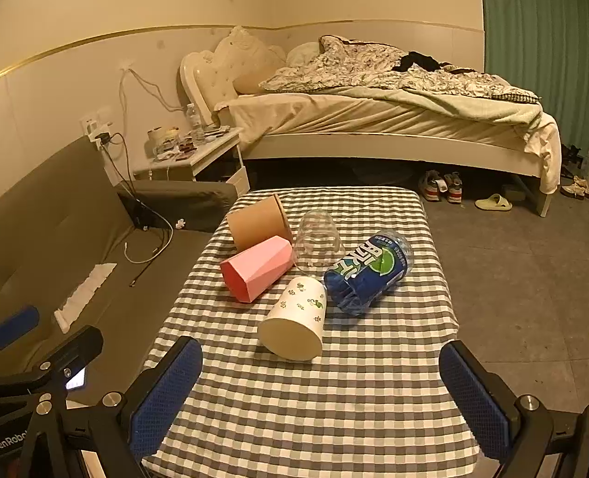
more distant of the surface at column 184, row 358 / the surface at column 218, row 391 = surface at column 218, row 391
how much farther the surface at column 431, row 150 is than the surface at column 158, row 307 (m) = 0.58
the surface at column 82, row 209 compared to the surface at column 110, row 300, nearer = surface at column 110, row 300
